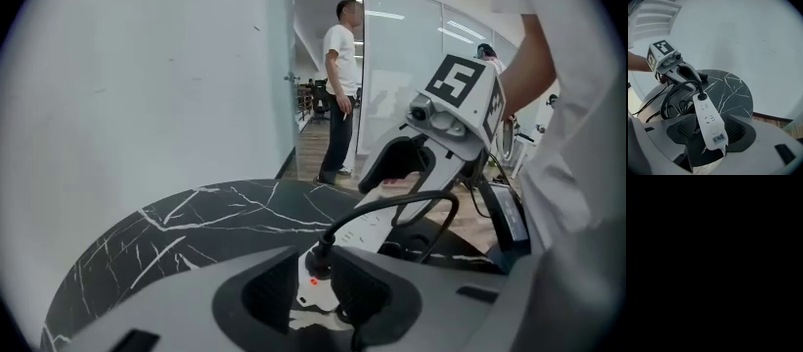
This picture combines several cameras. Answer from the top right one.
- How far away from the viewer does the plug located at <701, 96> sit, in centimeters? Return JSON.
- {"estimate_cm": 17.1}
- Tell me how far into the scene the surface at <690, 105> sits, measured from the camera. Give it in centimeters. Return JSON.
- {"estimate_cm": 17.0}
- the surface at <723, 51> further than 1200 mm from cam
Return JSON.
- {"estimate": false}
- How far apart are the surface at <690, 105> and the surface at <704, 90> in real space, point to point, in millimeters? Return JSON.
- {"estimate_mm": 109}
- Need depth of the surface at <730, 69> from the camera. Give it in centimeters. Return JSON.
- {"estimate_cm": 56.7}
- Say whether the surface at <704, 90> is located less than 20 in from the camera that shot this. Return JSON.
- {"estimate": true}
